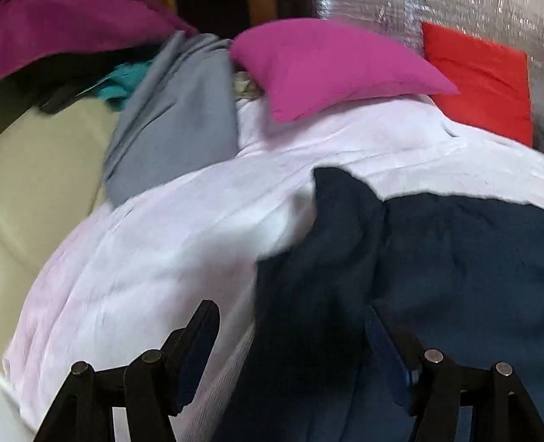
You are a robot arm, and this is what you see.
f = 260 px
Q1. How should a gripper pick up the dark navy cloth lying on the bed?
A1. Pinch a raised fold of the fabric and lift it slowly so it doesn't snag.

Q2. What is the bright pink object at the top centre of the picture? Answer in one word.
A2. Cushion

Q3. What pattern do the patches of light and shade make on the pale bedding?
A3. Soft stripes

Q4. Where along the depth axis is the red cushion near 481,80, counting from the camera, in centimeters? A rough figure will do. Say it as you would aloud.
A4. Forty-nine centimetres.

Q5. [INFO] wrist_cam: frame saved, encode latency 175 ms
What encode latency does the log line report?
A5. The log line reports an encode latency of 175 ms.

Q6. How far back from the lens is the dark navy garment near 461,285, in centimeters? A rough figure will do. Say it as you would aloud.
A6. Sixteen centimetres.

